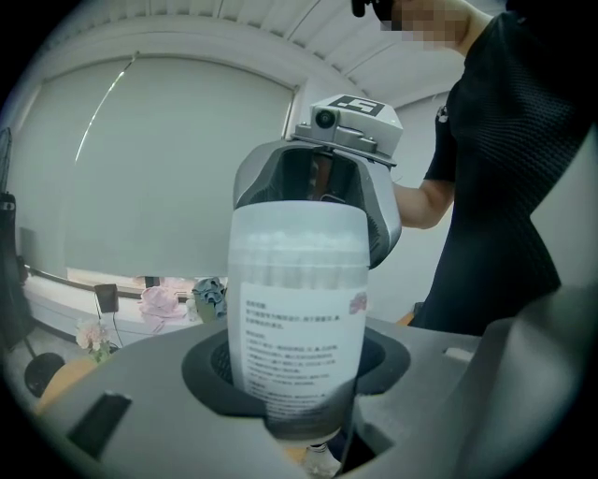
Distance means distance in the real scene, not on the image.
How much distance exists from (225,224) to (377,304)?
65.34 inches

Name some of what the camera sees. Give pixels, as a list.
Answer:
- cotton swab container [297,309]

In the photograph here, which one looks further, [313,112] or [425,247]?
[425,247]

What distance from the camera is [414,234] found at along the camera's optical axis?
1122mm

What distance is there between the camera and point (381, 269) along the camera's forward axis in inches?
52.56

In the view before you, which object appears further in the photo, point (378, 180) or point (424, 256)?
point (424, 256)

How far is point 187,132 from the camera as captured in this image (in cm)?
73.9

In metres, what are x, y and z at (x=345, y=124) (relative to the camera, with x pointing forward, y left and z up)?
(0.123, -0.050, 0.124)

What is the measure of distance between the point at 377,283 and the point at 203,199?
5.832ft

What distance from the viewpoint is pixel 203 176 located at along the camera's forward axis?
878 mm

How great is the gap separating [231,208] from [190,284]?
2.583 ft

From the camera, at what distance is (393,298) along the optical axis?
3.955 feet

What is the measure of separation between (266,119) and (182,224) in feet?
3.75

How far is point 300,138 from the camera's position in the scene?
129 millimetres

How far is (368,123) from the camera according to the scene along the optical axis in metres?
0.12

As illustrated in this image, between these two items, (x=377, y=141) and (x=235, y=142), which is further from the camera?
(x=235, y=142)

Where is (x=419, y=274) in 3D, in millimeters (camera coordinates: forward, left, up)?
(1061, -1119, -319)

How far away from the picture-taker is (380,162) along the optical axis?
11.9 centimetres
